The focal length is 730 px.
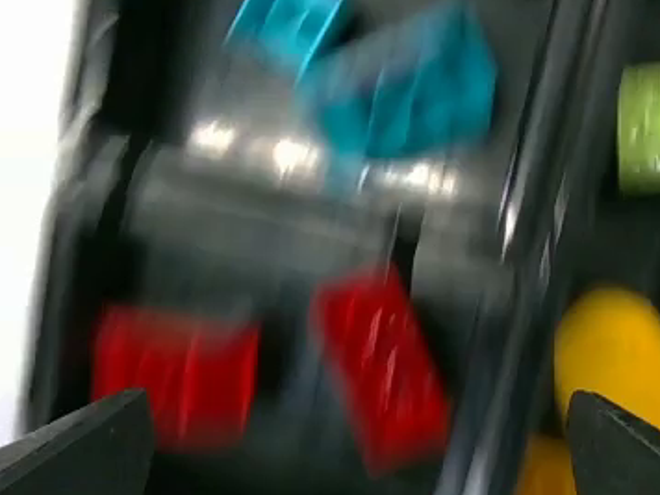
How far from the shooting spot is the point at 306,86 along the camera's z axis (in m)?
0.273

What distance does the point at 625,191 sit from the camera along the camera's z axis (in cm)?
26.8

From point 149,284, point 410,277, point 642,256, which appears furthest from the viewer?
point 149,284

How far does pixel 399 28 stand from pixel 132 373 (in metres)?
0.165

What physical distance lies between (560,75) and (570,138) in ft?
0.057

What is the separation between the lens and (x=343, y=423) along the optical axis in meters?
0.299

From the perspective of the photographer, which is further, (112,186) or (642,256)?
(642,256)

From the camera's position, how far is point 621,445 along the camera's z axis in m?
0.111

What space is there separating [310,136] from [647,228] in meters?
0.135

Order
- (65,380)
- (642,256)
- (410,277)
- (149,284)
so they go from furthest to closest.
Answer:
(149,284)
(65,380)
(642,256)
(410,277)

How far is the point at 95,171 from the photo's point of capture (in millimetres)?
234

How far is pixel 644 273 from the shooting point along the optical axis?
26.4 cm

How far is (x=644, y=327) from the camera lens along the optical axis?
9.32 inches

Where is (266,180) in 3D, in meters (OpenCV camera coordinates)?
(-0.019, -0.020, 0.223)

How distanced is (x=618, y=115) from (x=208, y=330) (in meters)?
0.163

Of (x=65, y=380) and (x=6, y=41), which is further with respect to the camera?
(x=6, y=41)

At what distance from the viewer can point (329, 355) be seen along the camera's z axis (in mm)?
298

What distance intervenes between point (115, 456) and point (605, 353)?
0.562 feet

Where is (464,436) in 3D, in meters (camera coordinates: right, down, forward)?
(0.040, 0.056, 0.211)

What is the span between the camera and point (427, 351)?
0.269 meters

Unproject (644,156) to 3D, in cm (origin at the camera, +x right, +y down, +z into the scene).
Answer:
(10.7, -3.1, 24.3)

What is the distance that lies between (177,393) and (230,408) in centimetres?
2.1

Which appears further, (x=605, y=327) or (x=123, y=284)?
(x=123, y=284)
